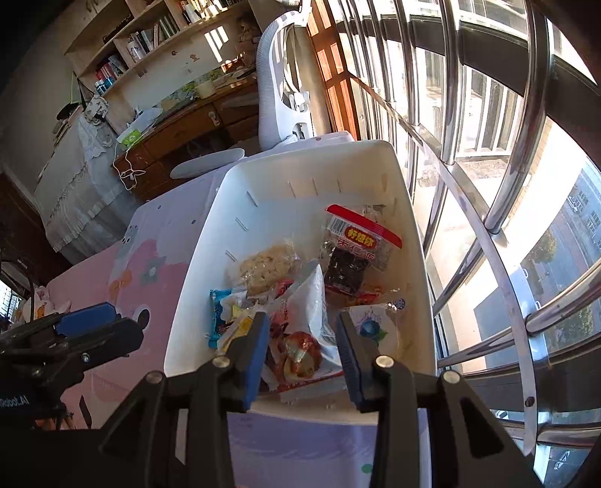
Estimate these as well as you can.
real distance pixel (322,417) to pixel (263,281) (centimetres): 17
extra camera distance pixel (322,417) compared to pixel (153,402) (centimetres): 8
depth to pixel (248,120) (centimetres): 97
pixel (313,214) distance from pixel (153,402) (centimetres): 32
